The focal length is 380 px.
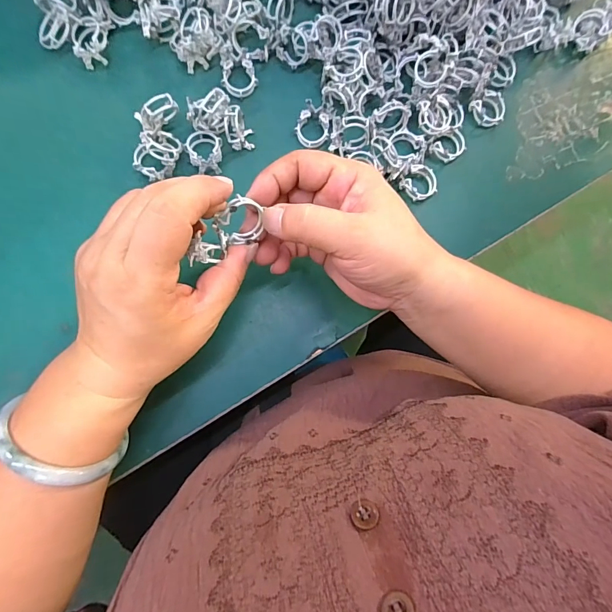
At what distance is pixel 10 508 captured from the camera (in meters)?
0.190

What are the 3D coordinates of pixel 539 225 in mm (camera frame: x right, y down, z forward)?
(673, -233, 1090)

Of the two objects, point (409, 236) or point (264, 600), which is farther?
point (409, 236)

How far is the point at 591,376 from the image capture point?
0.797ft

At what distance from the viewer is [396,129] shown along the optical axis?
0.991 ft

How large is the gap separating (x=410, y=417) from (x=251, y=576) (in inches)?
4.58

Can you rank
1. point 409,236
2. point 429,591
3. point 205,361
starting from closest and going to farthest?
point 429,591 → point 409,236 → point 205,361

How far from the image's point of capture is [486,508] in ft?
0.522

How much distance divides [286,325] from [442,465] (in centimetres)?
14.4

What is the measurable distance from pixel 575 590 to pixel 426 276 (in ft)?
0.471

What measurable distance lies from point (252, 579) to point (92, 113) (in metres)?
0.324

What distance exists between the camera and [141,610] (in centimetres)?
16.7

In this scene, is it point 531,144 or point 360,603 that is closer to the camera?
point 360,603

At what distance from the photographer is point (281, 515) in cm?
18.0

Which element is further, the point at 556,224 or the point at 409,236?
the point at 556,224

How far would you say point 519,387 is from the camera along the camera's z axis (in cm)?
25.8

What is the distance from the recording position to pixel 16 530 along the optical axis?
7.50 inches

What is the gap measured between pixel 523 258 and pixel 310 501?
1.136 metres

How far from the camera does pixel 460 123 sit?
0.309 m

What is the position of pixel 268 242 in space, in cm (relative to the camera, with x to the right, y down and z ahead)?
(-2.4, -4.0, 23.7)

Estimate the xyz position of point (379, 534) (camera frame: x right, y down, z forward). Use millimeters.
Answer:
(32, 101, 167)

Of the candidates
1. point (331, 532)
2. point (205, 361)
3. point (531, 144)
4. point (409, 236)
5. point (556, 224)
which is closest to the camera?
point (331, 532)

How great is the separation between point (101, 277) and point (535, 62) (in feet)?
1.248
